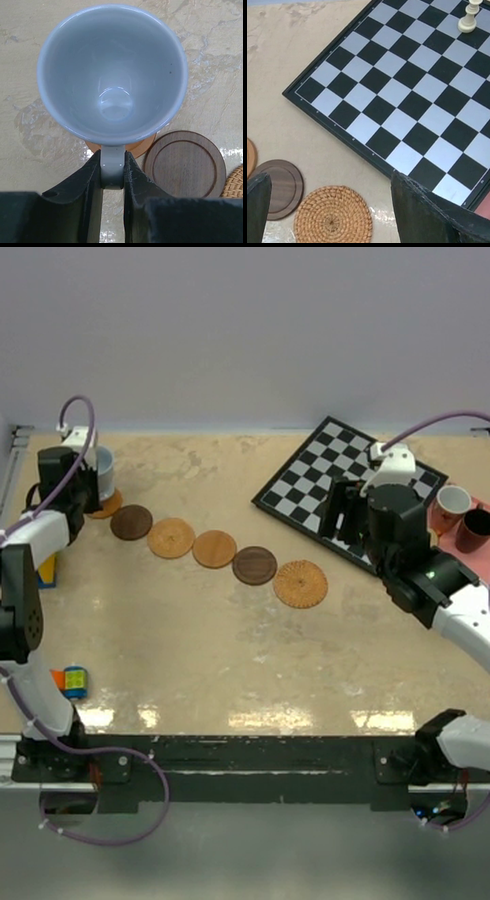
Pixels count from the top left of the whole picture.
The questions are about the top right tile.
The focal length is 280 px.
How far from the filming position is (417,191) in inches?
4.42

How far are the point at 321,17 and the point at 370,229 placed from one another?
0.380 metres

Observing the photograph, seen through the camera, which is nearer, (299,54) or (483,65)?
(483,65)

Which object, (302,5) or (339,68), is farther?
(302,5)

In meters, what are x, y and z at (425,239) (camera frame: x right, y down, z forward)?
(0.019, 0.040, 0.096)

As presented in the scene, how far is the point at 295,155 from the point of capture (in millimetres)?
413

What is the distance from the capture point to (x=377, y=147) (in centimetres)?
38.8

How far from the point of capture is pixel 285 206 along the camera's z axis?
14.81 inches

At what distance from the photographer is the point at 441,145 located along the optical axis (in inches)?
15.06

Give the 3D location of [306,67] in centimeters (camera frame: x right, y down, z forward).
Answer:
(-10.2, -8.7, 45.3)

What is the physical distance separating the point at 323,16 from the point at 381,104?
0.223 meters

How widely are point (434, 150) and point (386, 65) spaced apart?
149 millimetres

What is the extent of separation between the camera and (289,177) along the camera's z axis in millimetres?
393

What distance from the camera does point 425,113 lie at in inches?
15.89

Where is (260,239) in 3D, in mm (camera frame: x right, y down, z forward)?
(-49, 54, 119)

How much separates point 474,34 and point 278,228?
0.404 metres

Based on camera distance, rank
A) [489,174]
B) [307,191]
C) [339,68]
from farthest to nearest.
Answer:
[339,68], [307,191], [489,174]

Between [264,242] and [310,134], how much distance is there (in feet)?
0.557

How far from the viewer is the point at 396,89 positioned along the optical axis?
42.3 centimetres

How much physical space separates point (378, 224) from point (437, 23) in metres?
0.319

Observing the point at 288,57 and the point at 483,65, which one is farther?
the point at 288,57

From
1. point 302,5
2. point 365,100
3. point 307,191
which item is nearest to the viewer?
point 307,191

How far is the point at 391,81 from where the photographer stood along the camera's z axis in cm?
42.9
